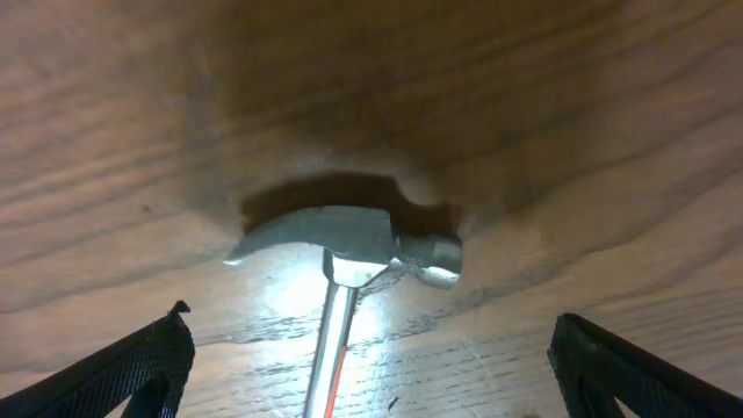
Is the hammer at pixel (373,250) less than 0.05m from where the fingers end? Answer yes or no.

yes

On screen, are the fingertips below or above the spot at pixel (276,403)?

above

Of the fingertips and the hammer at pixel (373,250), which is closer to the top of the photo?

the hammer at pixel (373,250)

